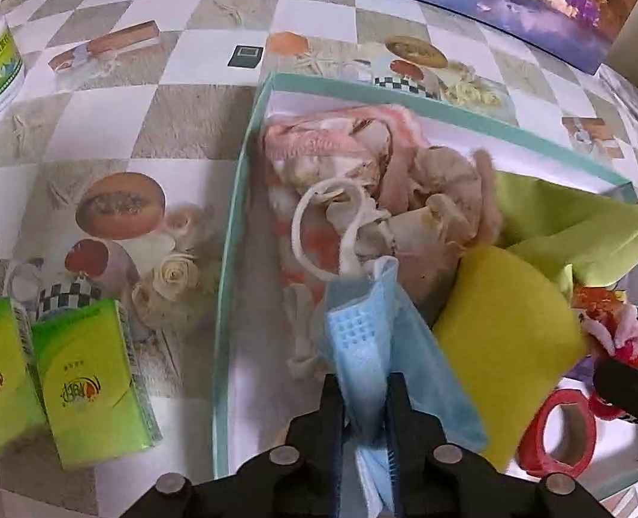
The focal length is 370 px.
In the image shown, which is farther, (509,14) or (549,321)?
(509,14)

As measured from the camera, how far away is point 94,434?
0.11 m

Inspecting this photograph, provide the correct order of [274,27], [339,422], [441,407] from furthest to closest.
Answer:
[274,27] > [441,407] > [339,422]

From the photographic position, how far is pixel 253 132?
0.544ft

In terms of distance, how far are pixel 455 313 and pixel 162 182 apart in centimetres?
15.7

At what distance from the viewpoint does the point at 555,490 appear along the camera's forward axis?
5.3cm

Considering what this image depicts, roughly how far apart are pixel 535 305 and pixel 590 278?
0.205 feet

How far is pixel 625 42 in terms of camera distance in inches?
13.41

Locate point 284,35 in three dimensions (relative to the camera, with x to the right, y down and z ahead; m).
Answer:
(-0.030, -0.167, 0.237)

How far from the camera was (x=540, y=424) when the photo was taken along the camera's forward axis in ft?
0.49

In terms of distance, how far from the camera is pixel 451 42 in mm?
275

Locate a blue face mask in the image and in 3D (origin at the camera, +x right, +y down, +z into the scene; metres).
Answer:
(379, 334), at (0.017, 0.021, 0.099)

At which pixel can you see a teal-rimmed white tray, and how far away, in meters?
(227,263), 0.142 meters

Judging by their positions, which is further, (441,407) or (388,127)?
(388,127)

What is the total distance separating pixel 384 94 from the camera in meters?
0.19

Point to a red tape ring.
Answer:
(556, 433)

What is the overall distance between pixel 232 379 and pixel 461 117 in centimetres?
19.5

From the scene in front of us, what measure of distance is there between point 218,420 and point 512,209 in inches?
6.89

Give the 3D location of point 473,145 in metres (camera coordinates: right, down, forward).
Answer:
(0.100, -0.077, 0.219)

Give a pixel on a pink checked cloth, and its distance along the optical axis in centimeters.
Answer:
(355,160), 13.2 centimeters

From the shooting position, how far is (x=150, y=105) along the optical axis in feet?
0.65
